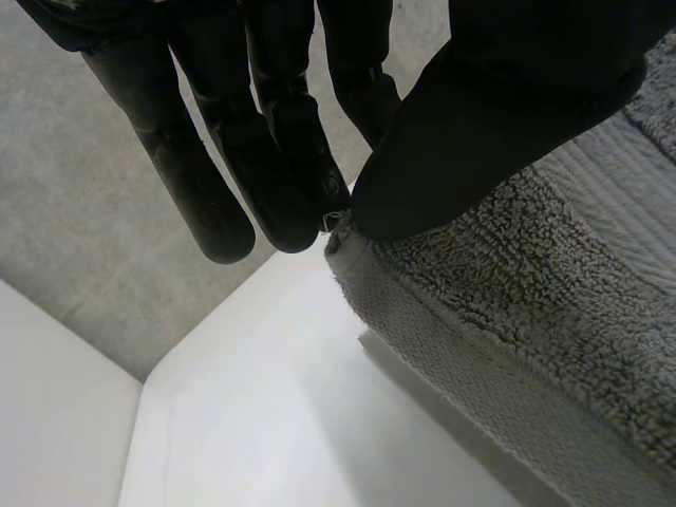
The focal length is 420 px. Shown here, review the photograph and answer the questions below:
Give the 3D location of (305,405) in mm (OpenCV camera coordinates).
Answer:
(-24, 109, 305)

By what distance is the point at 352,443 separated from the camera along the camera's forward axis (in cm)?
24.6

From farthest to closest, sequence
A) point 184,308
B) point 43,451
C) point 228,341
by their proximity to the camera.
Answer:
point 184,308, point 228,341, point 43,451

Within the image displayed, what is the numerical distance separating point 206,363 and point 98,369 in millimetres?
174

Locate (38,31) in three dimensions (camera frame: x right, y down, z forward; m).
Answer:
(-0.357, -0.269, 0.489)

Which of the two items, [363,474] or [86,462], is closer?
[363,474]

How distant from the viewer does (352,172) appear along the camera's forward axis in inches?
25.82

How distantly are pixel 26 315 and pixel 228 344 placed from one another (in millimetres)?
261

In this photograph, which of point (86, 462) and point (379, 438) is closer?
point (379, 438)

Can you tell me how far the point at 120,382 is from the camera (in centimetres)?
56.1

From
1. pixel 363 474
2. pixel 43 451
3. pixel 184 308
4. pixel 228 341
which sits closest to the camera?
pixel 363 474

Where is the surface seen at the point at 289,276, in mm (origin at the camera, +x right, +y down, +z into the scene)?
(-62, 24, 526)

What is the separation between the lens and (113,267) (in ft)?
1.885

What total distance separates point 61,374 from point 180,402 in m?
0.152

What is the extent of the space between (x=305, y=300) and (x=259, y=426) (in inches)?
5.79

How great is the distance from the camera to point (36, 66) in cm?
49.5

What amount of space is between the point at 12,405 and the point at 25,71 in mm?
384

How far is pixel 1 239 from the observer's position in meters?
0.524

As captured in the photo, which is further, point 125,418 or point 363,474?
point 125,418

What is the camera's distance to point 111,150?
21.30 inches

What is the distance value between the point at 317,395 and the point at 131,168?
42.4 centimetres

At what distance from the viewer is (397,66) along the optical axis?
64.0 centimetres

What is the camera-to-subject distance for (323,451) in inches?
10.11
